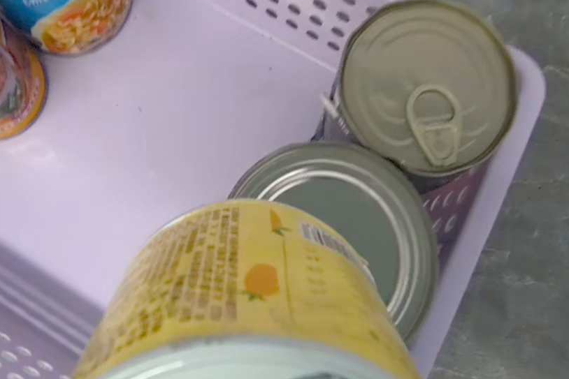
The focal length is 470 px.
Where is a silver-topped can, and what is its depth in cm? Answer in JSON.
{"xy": [424, 95], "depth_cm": 19.5}
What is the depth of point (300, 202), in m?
0.186
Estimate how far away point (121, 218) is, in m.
0.295
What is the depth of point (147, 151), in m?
0.302
